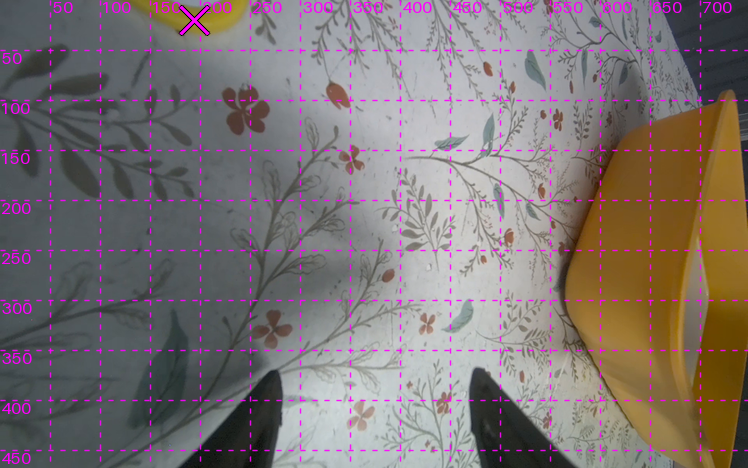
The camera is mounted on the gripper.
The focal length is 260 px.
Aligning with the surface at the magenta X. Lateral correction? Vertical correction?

Left: 0.059 m, up: 0.108 m

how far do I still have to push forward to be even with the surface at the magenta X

About 0.044 m

